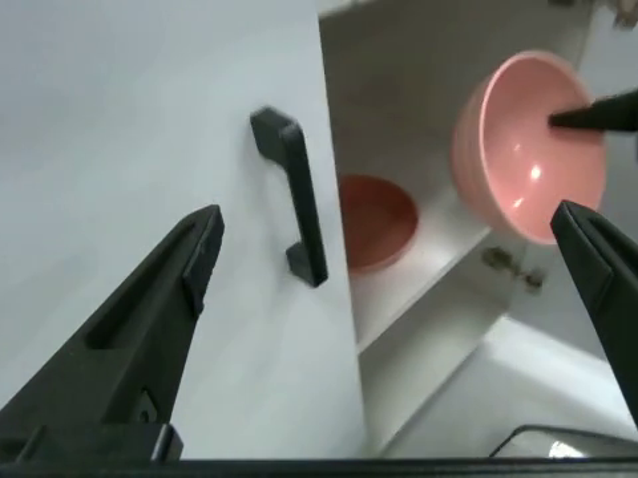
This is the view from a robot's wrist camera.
Straight-line distance, the surface at (501, 171) to the surface at (108, 126): 32.3 centimeters.
The surface at (549, 356) lies at a distance from the surface at (104, 339) of about 85.2 centimeters.
The surface at (122, 343) has a depth from the camera of 8.6 centimeters.
The camera depth at the surface at (1, 125) is 12.3 centimeters.
